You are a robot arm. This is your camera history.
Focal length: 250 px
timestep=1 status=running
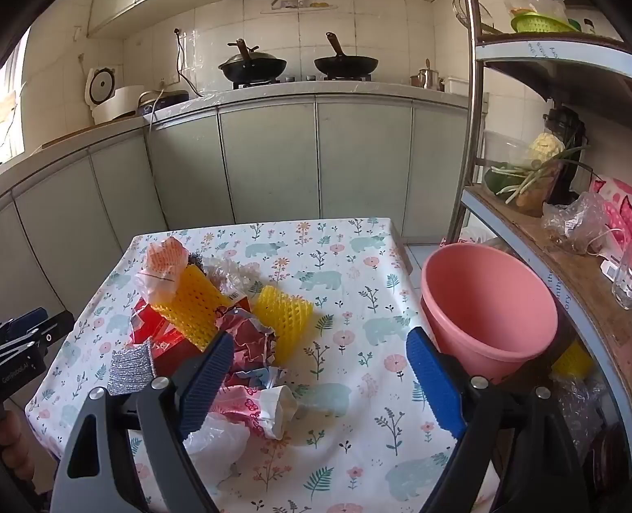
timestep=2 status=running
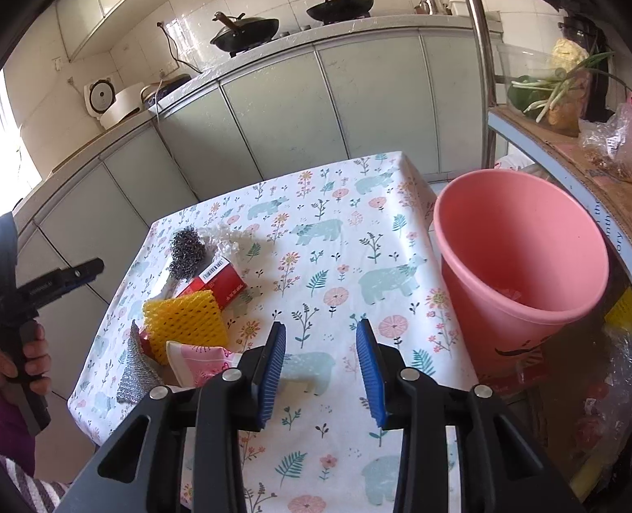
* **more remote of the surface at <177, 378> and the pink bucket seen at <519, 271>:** the pink bucket seen at <519, 271>
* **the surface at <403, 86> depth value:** 0.75 meters
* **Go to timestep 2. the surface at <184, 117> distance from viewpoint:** 0.87 meters
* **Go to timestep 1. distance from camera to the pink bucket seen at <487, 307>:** 0.38 meters
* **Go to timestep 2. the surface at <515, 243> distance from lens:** 0.30 meters
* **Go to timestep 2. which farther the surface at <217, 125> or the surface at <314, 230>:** the surface at <217, 125>
